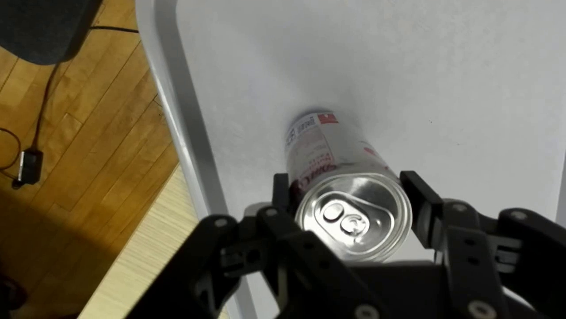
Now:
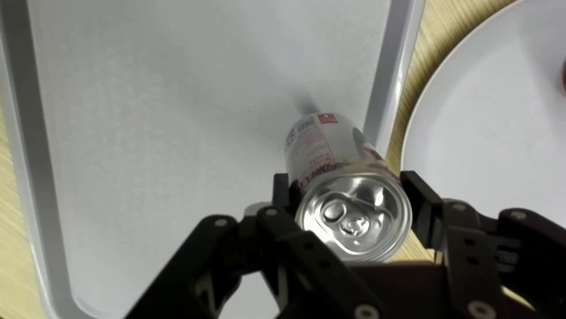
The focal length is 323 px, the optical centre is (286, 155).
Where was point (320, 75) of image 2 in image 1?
[512, 59]
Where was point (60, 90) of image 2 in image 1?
[232, 154]
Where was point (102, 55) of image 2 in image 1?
[269, 107]
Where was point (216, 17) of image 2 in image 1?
[384, 30]
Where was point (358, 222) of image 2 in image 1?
moved
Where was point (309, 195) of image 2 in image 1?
moved
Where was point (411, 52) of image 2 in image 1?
out of view
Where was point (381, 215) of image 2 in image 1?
moved
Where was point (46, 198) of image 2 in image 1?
hidden
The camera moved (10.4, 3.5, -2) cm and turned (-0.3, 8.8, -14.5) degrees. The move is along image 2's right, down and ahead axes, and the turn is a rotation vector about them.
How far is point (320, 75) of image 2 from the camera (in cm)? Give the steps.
Match in image 1: (512, 59)
Lens distortion: small
With the camera's turn undone = (512, 59) rotated by (0.3, -8.8, 14.5) degrees = (460, 114)
Parallax in x = 460 - 320 = 140 px
Pixels from centre = 460 - 286 = 174 px
Depth = (focal length · move right - pixels from centre · move ahead) / parallax = (323 · 10.4 - 174 · (-2)) / 140 = (3359.2 - (-348)) / 140 = 3707.2 / 140 = 26.5 cm
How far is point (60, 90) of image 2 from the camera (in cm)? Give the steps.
Match in image 1: (232, 154)
Lens distortion: small
With the camera's turn undone = (232, 154) rotated by (0.3, -8.8, 14.5) degrees = (182, 132)
Parallax in x = 182 - 60 = 122 px
Pixels from centre = 182 - 286 = -104 px
Depth = (focal length · move right - pixels from centre · move ahead) / parallax = (323 · 10.4 - (-104) · (-2)) / 122 = (3359.2 - 208) / 122 = 3151.2 / 122 = 25.8 cm
